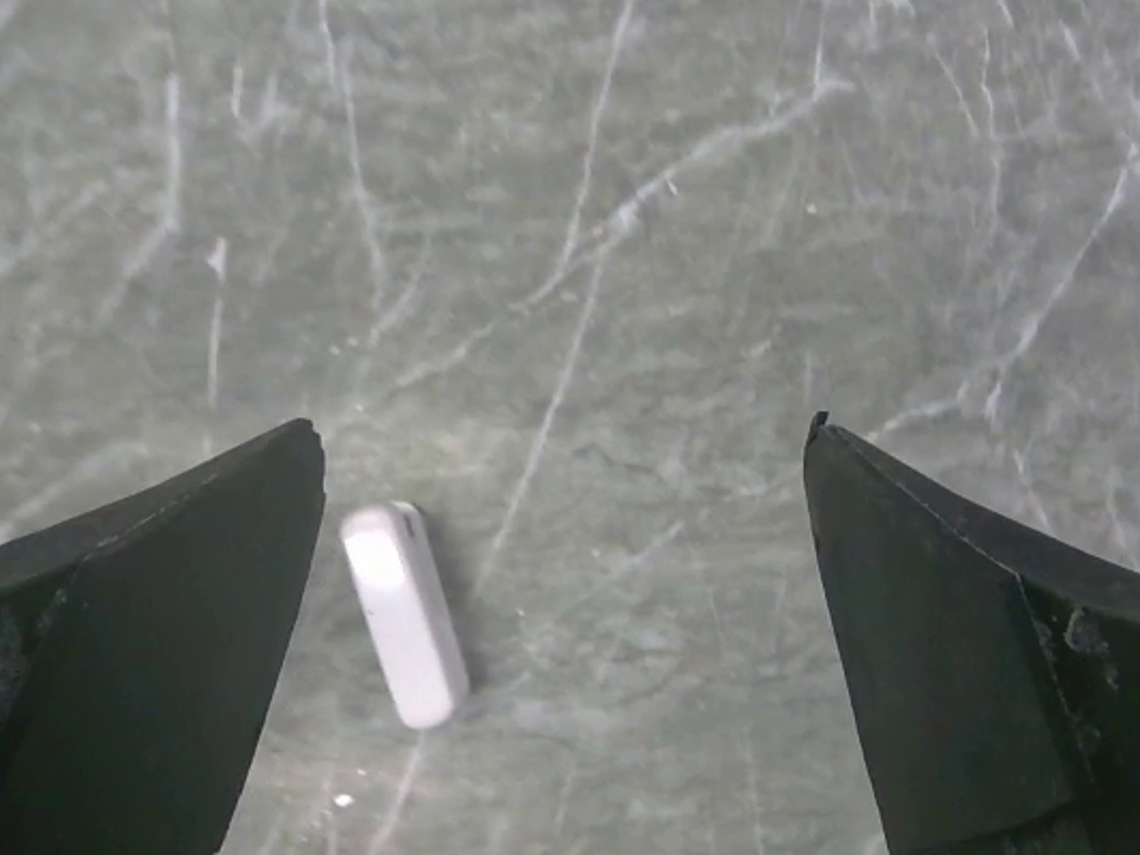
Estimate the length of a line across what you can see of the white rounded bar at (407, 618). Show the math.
Actual size ≈ 10.4 cm
Edges: (375, 503), (438, 724)
Size in the image = √((438 − 375)² + (724 − 503)²) = 230 px
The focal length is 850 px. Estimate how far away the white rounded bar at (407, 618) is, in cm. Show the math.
Depth = focal length × actual size / size in the image = 850 × 10.4 / 230 = 38.4 cm
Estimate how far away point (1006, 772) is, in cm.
7.7
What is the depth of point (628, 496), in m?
0.43
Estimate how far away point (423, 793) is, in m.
0.41
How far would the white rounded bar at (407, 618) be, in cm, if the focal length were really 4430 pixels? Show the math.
Depth = focal length × actual size / size in the image = 4430 × 10.4 / 230 = 200.3 cm
